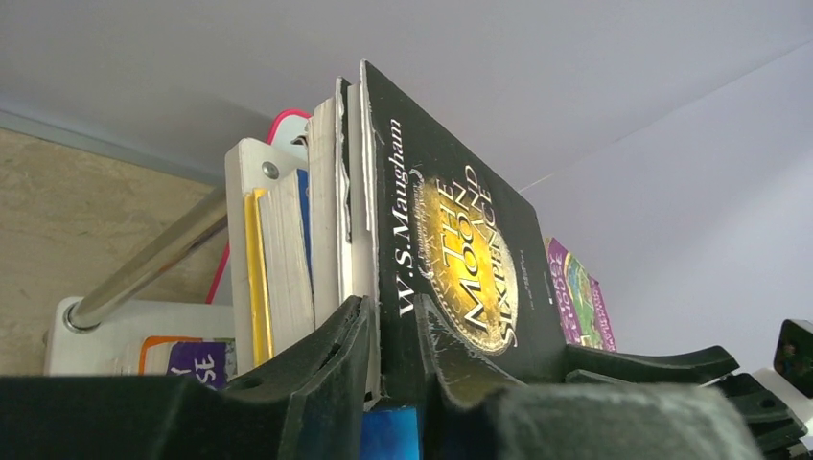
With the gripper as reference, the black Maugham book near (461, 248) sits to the right.
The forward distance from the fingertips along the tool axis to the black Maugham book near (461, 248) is 52 mm.
